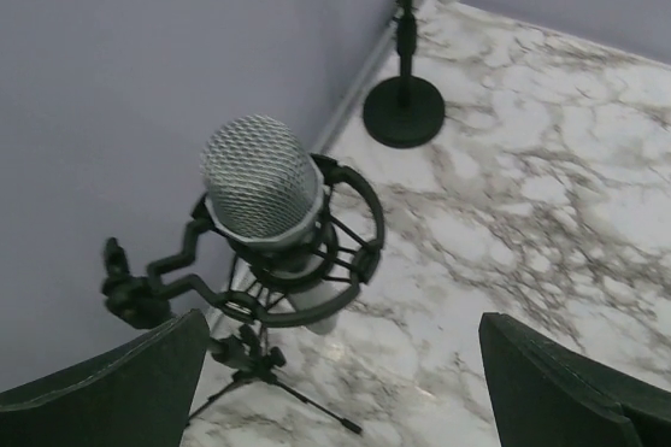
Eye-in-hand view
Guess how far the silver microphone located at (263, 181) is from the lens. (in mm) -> 176 mm
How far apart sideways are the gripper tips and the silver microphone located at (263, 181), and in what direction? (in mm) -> left: 32 mm
